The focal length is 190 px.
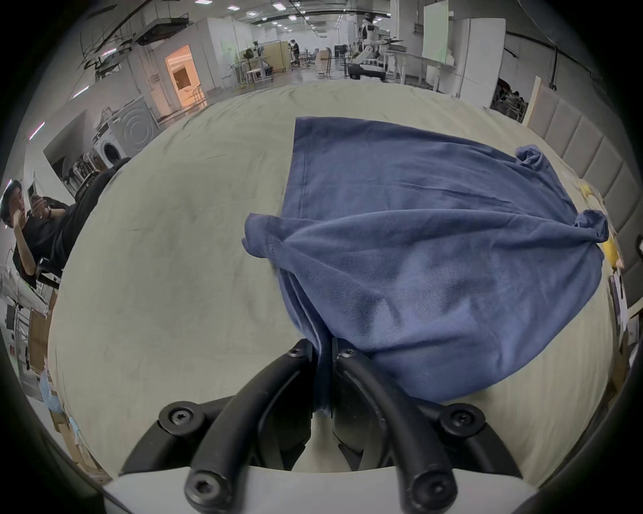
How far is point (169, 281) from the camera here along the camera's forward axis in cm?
14.5

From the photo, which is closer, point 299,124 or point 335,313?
point 335,313

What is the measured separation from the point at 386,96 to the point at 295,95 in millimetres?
268

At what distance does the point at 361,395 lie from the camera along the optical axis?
0.201ft

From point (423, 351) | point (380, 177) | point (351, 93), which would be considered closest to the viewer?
point (423, 351)

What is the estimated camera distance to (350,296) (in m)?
0.118

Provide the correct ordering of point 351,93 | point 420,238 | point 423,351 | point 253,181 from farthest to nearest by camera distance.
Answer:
1. point 351,93
2. point 253,181
3. point 420,238
4. point 423,351

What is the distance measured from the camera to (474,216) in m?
0.136

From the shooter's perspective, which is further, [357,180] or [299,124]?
[299,124]

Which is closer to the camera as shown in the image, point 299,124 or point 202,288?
point 202,288

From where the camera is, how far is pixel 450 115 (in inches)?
13.25

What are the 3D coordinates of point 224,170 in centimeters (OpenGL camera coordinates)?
(-13.7, 12.3, -22.7)

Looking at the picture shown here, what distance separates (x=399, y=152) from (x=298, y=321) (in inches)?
8.30

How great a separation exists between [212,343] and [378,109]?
1.593 feet

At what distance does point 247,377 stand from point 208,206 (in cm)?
18.3

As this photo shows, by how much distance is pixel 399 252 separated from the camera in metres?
0.133

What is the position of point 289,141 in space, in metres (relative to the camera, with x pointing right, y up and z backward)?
(-0.049, 0.175, -0.249)

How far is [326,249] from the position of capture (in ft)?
0.442

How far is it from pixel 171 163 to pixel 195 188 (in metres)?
0.185

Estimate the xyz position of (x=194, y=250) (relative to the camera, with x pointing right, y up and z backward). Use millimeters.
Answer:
(-125, 8, -161)

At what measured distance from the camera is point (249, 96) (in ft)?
1.711

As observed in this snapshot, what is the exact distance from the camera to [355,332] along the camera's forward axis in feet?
0.363

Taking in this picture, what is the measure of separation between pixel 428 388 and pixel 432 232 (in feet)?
0.387
